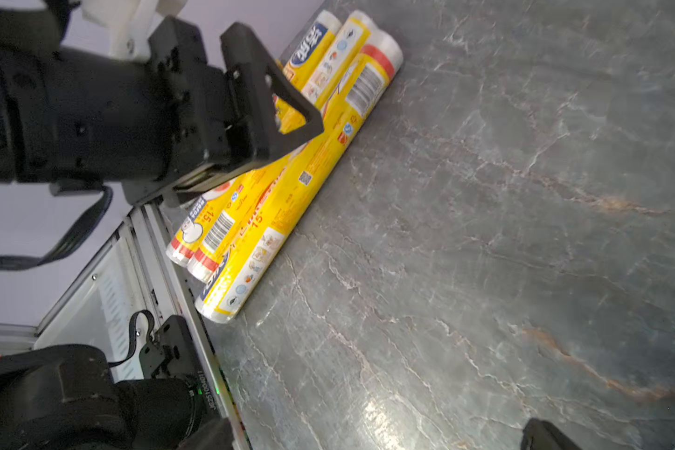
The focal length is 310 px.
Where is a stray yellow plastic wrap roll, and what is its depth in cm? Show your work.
Position in the image: (365, 81)
Edges: (208, 318), (393, 39)
Size in pixels = √((393 - 208)² + (318 - 39)²) = 335 px
Real size ≈ 30.5 cm
Distance from the camera = focal length × real size / size in pixels = 310 × 30.5 / 335 = 28.2 cm
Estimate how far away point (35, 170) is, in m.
0.126
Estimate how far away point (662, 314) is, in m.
0.189
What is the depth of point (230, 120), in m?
0.160
